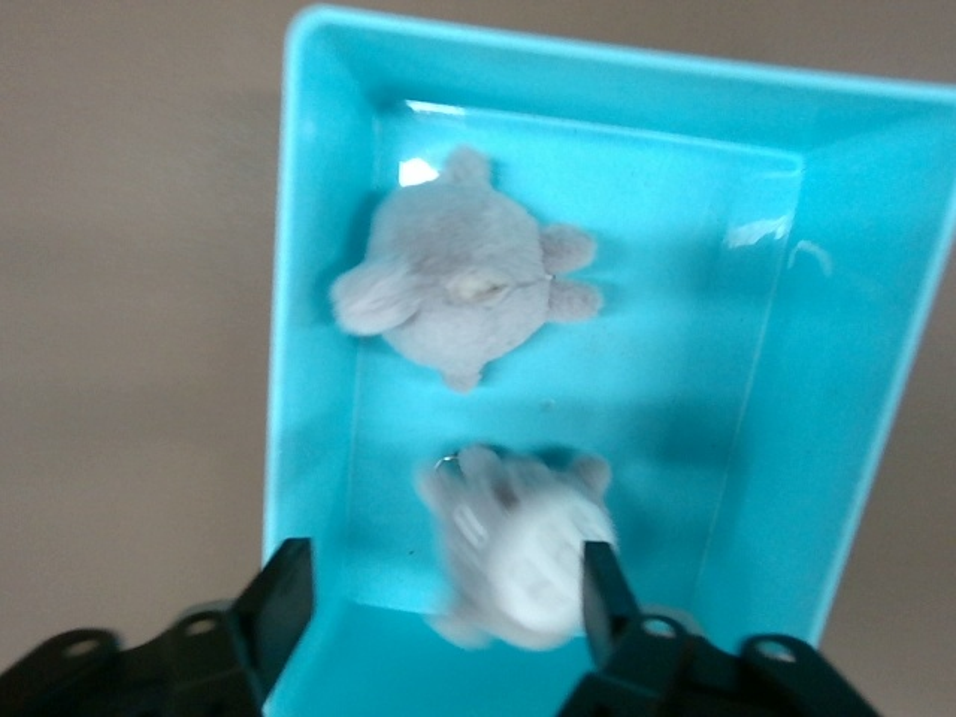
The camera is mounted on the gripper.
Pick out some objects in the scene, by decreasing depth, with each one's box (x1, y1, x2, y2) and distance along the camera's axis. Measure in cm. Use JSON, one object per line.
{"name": "blue plastic bin", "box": [264, 9, 956, 717], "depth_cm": 30.3}
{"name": "gray plush toy", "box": [332, 146, 602, 393], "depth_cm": 26.5}
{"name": "gray plush toy", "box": [418, 445, 615, 650], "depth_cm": 26.0}

